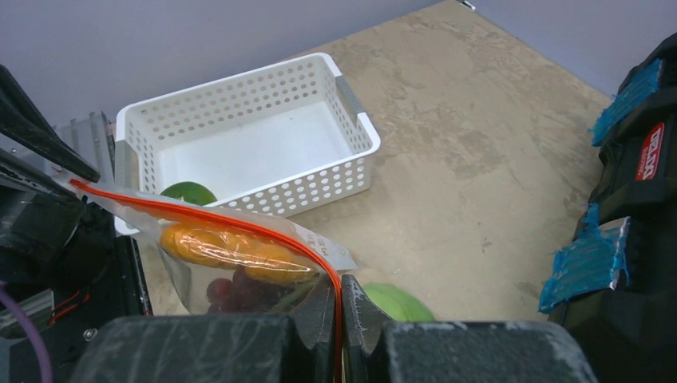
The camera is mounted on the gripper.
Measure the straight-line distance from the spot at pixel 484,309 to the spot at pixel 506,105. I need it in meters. They're about 0.329 meters apart.
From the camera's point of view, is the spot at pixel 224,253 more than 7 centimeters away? yep
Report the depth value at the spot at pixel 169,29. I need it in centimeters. Roughly 54.0 centimeters from the viewpoint.
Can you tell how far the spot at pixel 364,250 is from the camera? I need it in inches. I'd estimate 16.2 inches.
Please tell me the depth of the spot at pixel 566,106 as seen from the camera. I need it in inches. 20.8 inches from the camera.
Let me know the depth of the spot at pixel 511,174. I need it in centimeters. Maybe 46.3 centimeters.
